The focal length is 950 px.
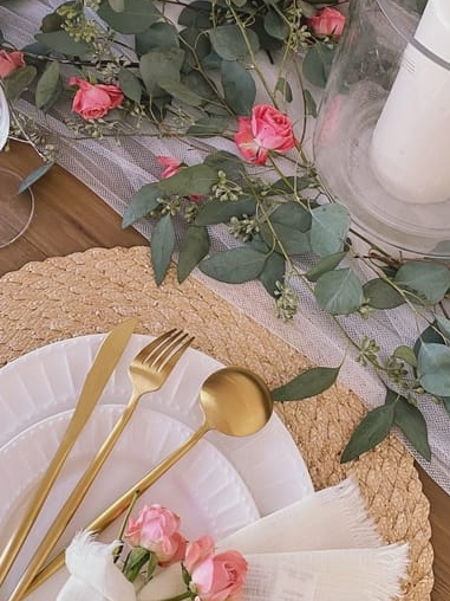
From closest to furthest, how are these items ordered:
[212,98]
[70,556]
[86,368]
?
[70,556], [86,368], [212,98]

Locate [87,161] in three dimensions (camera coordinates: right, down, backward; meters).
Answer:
(-0.11, -0.12, -0.78)

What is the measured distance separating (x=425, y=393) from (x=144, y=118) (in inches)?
12.5

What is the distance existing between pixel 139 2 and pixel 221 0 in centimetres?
7

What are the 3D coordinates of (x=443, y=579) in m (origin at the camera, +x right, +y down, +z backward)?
(0.14, 0.18, -0.65)

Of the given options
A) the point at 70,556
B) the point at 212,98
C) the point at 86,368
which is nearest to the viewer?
the point at 70,556

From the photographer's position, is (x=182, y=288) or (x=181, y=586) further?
(x=182, y=288)

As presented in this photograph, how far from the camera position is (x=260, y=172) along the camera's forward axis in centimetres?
77

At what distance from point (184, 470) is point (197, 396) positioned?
0.05 m

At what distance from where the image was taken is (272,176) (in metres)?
0.77

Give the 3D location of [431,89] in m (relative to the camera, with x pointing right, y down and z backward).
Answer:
(0.14, -0.14, -0.63)

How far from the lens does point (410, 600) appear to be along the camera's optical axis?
64 cm

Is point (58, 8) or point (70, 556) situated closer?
point (70, 556)

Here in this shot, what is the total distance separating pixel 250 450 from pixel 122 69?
1.10 feet

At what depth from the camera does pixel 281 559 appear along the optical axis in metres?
0.59

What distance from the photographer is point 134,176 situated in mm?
773

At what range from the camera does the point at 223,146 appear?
79 centimetres

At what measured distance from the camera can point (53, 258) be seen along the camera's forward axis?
0.73m

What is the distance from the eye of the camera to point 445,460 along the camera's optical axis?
0.68 metres

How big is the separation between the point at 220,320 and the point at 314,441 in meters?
0.11

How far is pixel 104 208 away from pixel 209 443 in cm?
23

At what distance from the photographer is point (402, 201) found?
73 centimetres
